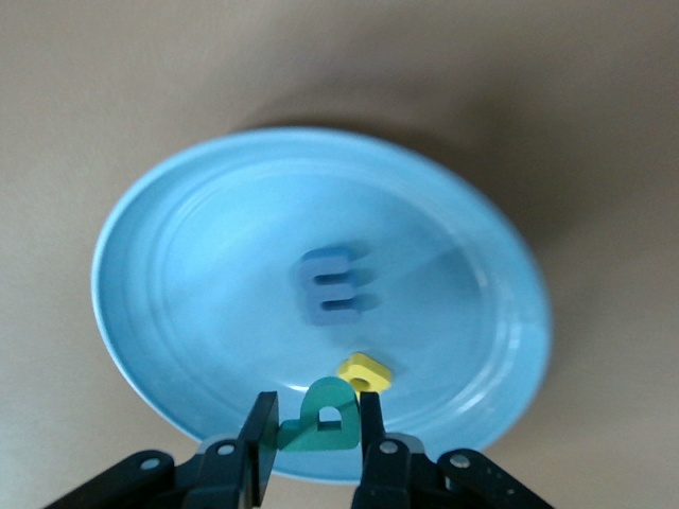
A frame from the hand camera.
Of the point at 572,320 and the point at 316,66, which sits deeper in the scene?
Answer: The point at 572,320.
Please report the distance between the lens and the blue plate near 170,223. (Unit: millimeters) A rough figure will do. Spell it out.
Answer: One hundred seventy-five millimetres.
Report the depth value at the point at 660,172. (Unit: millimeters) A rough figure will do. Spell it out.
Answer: One hundred forty-eight millimetres.
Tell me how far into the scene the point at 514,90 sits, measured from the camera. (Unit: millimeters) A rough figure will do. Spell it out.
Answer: One hundred forty millimetres.
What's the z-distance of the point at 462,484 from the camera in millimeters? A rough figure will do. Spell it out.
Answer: One hundred millimetres.
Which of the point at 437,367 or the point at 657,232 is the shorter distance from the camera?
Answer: The point at 657,232.
